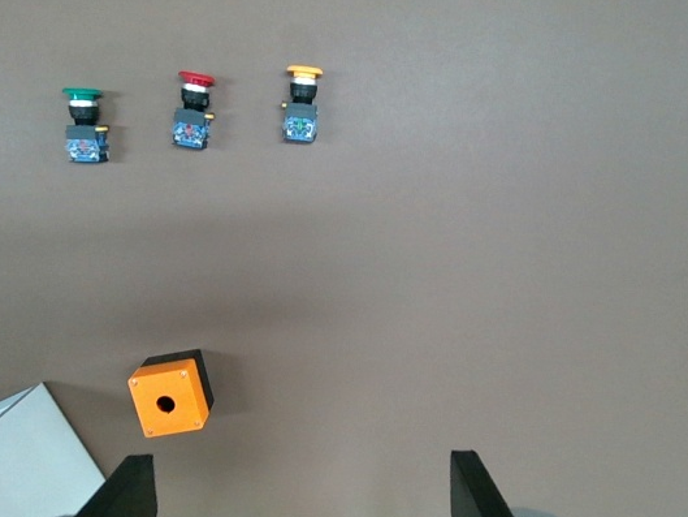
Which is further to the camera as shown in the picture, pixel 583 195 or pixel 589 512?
pixel 589 512

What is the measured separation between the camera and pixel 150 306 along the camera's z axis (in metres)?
0.612

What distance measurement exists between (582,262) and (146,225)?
20.68 inches

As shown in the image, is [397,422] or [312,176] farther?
[397,422]

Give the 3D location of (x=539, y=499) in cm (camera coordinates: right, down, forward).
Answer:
(27.2, 33.6, 68.8)

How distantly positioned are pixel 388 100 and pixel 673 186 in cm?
35.2

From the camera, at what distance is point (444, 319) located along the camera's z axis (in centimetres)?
62.7

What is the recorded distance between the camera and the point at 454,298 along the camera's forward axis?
0.621 metres

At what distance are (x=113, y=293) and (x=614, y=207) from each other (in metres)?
0.611

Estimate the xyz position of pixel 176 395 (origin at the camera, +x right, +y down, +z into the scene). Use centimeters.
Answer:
(-19.4, 15.8, 57.1)

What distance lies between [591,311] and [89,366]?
637mm

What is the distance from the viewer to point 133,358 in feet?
2.053

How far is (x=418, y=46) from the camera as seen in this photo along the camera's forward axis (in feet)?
1.826

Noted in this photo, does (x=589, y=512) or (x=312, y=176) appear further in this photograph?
(x=589, y=512)

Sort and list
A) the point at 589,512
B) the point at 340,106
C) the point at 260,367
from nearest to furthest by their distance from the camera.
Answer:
the point at 340,106 < the point at 260,367 < the point at 589,512

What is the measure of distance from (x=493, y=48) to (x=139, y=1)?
15.12 inches

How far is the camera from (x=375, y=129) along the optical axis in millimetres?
575

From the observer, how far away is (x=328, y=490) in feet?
2.220

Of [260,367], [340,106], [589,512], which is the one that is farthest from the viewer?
[589,512]

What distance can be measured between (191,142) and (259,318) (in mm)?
221

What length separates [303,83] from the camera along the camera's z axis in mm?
538

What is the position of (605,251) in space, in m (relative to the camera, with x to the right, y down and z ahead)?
(0.317, -0.008, 0.613)

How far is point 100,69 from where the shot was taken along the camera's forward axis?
0.552 metres
